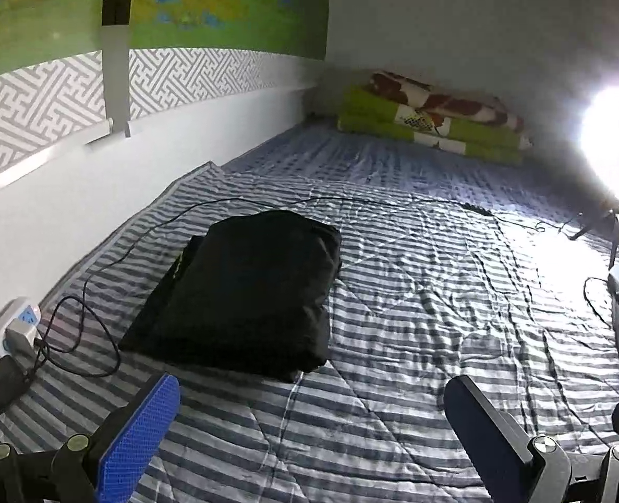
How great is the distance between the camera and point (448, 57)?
145.8 cm

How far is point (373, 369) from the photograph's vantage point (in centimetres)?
35.7

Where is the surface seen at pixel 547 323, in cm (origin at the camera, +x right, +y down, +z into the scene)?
(40.0, 11.1, 42.1)

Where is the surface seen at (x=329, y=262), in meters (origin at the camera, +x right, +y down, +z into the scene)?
(0.028, 0.015, 0.454)

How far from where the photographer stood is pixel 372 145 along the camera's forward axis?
4.321 ft

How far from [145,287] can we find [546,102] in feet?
6.63

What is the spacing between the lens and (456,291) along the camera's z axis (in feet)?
1.62

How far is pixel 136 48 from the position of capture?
18.14 inches

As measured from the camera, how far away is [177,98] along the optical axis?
65.5cm

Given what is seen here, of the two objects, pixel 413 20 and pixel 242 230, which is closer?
pixel 242 230

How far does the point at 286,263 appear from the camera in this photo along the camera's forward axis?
451 mm

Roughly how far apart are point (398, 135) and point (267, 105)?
2.057ft

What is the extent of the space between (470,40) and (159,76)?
165.7cm

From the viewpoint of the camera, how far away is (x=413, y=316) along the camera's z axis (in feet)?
1.44

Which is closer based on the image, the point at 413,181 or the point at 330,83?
the point at 413,181

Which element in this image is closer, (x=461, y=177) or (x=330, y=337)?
(x=330, y=337)

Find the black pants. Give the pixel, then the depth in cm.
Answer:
(242,289), 41.3 cm

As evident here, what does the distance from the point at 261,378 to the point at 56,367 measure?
307mm
